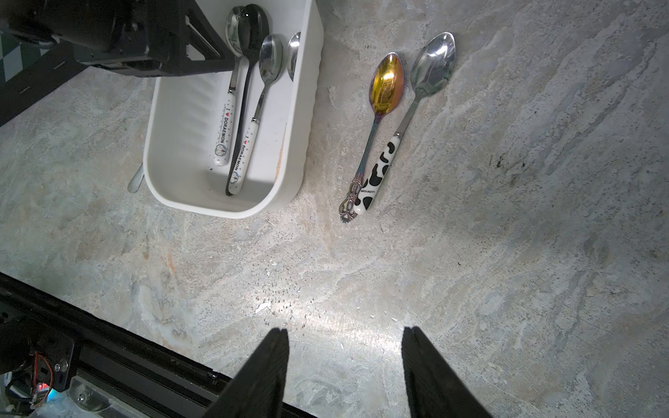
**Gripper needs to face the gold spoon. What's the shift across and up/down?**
right by 46 mm, up by 84 mm

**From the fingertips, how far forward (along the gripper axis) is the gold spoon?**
about 192 mm

